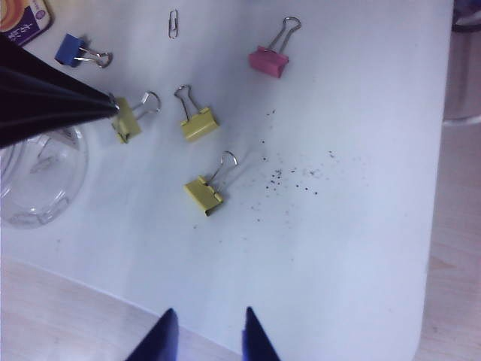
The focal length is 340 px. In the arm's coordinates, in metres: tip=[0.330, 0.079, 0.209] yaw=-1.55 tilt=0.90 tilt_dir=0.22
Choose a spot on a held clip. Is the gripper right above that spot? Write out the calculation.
Held clip: pixel (125, 119)
Spot straight below the gripper: (282, 304)
Gap right in the picture ~ -0.089 m
Gap up in the picture ~ 0.108 m
Picture right, in the arm's axes = (cos(yaw), sin(yaw)) = (cos(-1.55), sin(-1.55)) = (0.021, -1.000)
Picture up, in the arm's axes = (-sin(yaw), cos(yaw)) = (1.000, 0.021)
Move = gap right * picture right + gap up * picture up = -0.089 * (0.021, -1.000) + 0.108 * (1.000, 0.021) = (0.106, 0.091) m
New position = tip + move = (0.330, 0.079) + (0.106, 0.091) = (0.436, 0.170) m
Length of the move = sqrt(0.106**2 + 0.091**2) = 0.140 m
Lined up (within 0.02 m)? 0.140 >= 0.02, so no
